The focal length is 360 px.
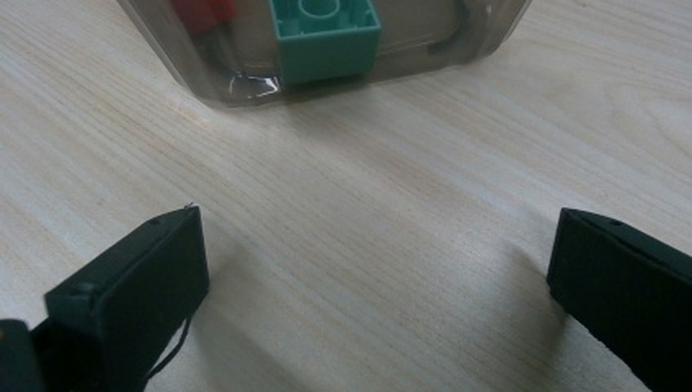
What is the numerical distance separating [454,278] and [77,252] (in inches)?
4.22

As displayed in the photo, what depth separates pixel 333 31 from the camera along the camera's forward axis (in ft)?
0.334

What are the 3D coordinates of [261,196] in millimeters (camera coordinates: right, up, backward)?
(-26, 0, -109)

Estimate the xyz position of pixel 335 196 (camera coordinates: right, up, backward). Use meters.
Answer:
(-0.003, 0.000, -0.109)

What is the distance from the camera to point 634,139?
118mm

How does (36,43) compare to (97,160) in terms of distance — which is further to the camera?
(36,43)

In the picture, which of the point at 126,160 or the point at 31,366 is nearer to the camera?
the point at 31,366

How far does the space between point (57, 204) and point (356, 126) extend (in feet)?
0.318

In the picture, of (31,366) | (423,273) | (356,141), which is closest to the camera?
(31,366)

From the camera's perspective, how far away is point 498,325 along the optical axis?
9.2 centimetres

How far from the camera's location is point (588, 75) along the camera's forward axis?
131 millimetres

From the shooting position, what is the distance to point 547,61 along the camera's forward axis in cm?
13.5

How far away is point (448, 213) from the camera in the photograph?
10.6cm

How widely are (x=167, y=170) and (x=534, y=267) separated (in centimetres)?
11.4

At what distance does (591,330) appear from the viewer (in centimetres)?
7.3

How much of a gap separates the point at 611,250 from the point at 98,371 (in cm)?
9.1

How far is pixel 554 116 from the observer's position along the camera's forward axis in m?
0.122

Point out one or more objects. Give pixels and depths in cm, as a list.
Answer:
- teal brick (325, 31): 10.2 cm
